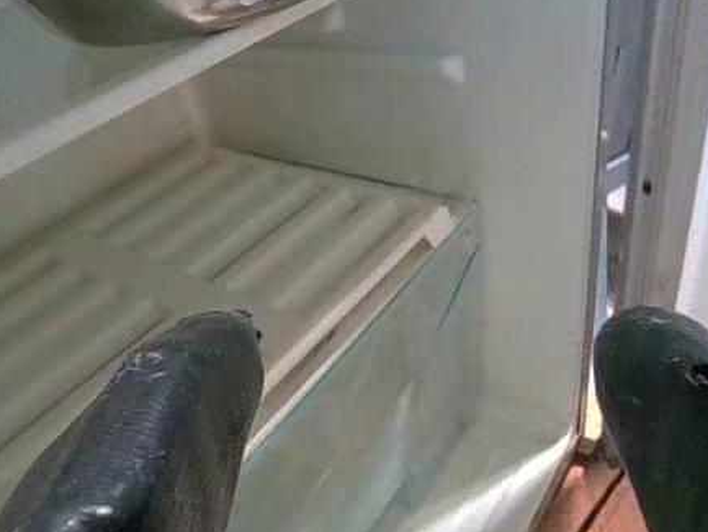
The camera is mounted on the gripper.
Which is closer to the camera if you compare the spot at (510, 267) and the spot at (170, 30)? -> Closer: the spot at (170, 30)
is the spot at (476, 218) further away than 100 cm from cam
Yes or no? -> no
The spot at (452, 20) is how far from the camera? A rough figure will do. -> The spot at (452, 20) sits about 41 cm away.
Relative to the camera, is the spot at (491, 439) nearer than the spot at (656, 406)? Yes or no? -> no
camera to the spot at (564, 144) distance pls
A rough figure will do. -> Estimated at 42 cm.
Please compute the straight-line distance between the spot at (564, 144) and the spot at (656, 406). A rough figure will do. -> Around 36 cm.
